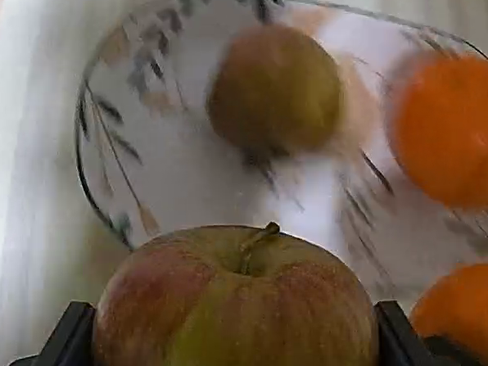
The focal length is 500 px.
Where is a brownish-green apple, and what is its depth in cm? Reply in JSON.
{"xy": [275, 88], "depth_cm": 21.2}
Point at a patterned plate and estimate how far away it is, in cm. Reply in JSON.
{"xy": [128, 79], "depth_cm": 24.9}
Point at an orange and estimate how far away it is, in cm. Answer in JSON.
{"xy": [463, 129], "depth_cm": 22.3}
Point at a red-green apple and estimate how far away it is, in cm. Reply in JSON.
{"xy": [235, 362], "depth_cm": 8.0}
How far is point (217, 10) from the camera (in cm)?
26.1
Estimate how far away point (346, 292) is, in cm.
9.6
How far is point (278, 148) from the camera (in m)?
0.228
